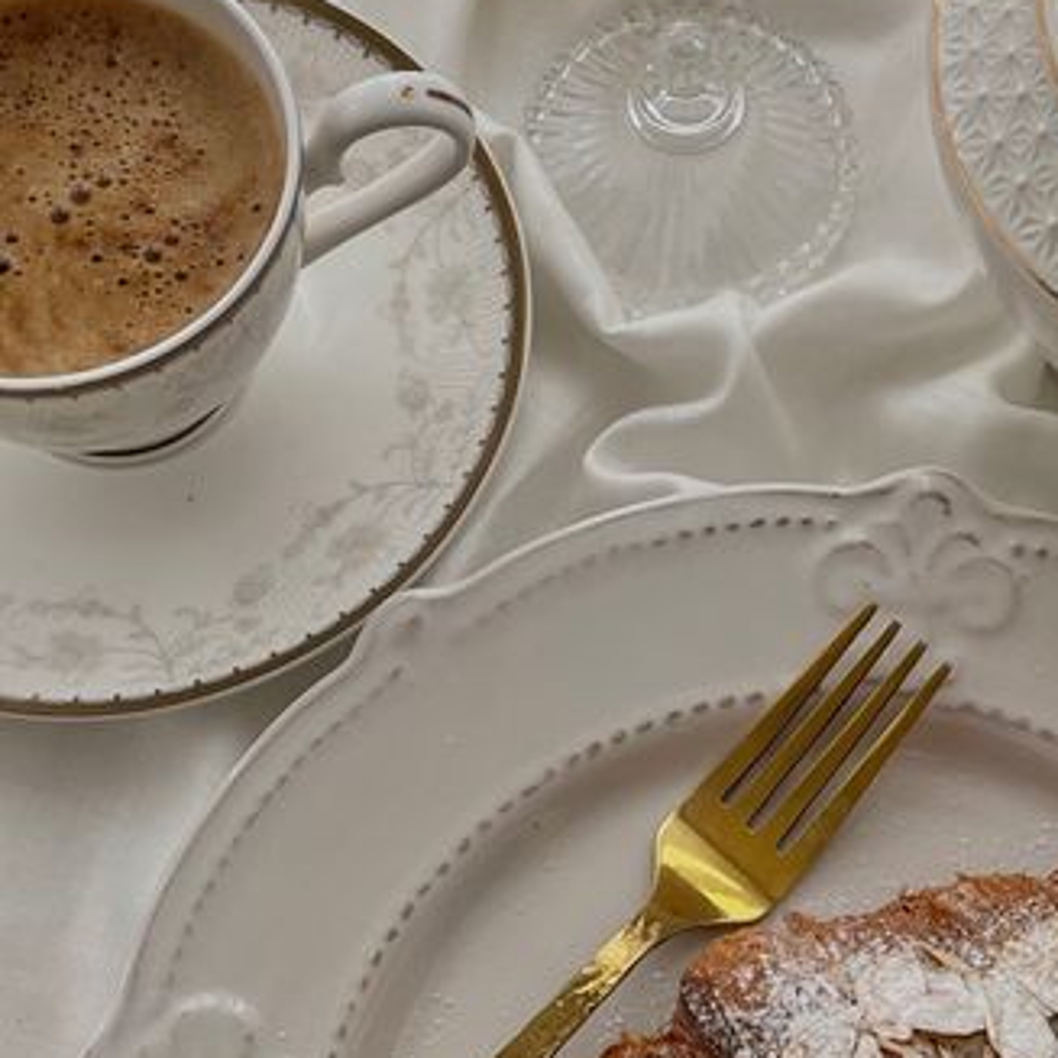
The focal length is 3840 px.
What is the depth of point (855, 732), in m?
0.620
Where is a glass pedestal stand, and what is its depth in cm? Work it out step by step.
Pixel: (697, 153)
Endpoints: (551, 72), (842, 234)
Apparent size = √((842 − 551)² + (234 − 72)²) = 333 px
True size ≈ 5.9 cm
Depth = focal length × true size ÷ apparent size = 3840 × 5.9 ÷ 333 = 68.0 cm
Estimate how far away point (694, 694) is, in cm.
62.8
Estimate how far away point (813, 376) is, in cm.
66.0
